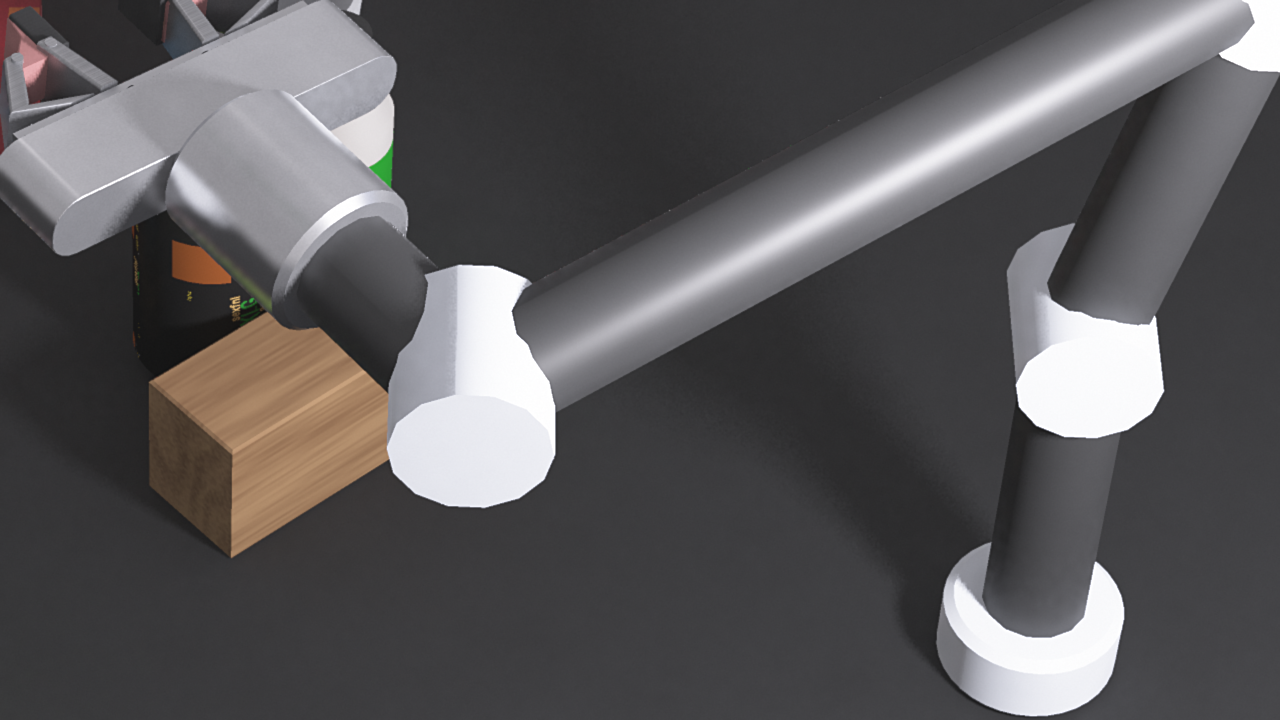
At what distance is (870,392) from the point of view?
224.3 centimetres

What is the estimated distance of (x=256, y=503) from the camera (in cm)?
213.9

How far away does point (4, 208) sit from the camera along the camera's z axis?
90.04 inches

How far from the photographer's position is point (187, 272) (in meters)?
2.16

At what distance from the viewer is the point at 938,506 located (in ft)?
7.21

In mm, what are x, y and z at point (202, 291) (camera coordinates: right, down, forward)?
(-186, -29, 2163)

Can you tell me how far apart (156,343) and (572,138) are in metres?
0.25

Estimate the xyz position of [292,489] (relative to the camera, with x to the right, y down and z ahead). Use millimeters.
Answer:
(-147, 55, 2153)

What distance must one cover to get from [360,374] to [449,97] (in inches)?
9.99

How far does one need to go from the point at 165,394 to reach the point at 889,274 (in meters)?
0.36

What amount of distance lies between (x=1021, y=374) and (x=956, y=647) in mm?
178

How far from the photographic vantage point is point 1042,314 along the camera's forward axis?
77.92 inches

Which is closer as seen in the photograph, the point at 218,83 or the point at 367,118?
the point at 218,83

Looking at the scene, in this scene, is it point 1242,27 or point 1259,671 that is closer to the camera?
point 1242,27

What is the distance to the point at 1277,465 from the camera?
7.312ft

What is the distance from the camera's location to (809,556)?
217.3 cm

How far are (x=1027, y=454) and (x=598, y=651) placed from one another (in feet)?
0.70

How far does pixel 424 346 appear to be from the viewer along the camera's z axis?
1.75 meters

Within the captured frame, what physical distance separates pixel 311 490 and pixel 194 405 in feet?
0.24

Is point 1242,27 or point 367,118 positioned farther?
point 367,118

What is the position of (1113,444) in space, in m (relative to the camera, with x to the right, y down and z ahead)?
(0.189, 0.034, 2.032)
